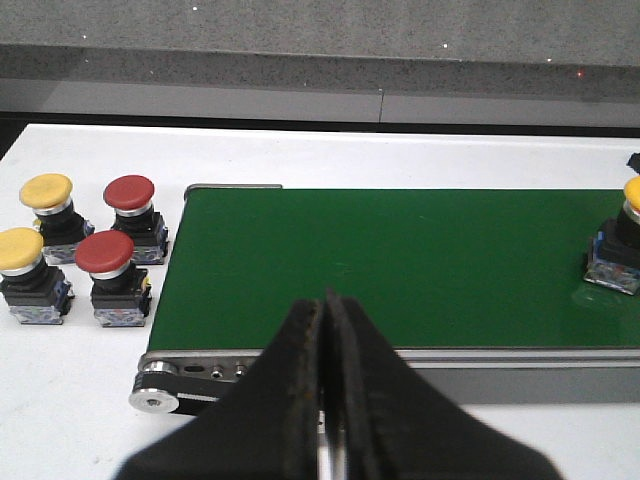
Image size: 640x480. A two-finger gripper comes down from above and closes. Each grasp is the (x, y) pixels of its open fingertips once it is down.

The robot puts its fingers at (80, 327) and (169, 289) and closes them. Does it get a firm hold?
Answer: No

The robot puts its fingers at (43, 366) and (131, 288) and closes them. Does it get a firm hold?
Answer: No

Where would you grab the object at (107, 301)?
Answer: [[70, 293], [155, 261]]

